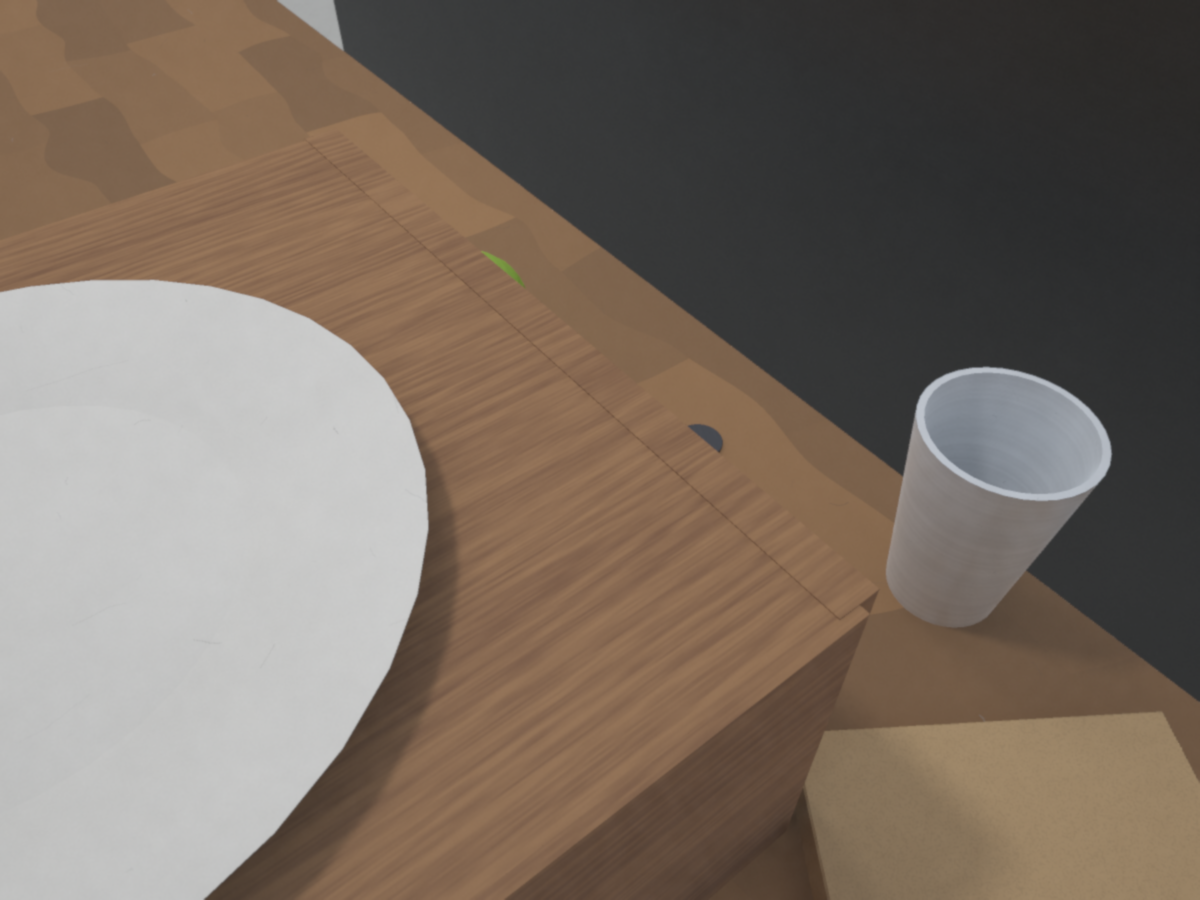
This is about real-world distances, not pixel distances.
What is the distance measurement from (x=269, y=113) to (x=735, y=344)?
50.6 centimetres

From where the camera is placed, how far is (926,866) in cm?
31.6

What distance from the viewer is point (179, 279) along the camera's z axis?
1.107 ft

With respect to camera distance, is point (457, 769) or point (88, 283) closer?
point (457, 769)

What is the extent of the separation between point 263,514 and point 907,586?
27.8 cm

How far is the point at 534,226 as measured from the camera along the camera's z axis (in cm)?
62.8

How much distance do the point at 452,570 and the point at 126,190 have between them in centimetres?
56.0

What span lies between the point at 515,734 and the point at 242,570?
0.287 feet

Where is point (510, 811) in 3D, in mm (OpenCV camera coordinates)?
(-20, 80, 202)

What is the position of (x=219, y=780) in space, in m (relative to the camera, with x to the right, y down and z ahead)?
(-0.081, 0.071, 0.194)

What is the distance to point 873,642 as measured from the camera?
40.2cm

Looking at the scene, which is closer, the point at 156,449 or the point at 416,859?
the point at 416,859

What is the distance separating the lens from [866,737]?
349mm

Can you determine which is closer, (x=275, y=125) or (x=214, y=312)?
(x=214, y=312)

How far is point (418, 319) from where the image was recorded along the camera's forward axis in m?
0.321

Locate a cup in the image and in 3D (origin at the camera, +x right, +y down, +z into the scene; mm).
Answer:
(974, 520), at (142, 27, 345)

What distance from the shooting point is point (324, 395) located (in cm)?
27.6

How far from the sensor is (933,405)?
1.225 ft
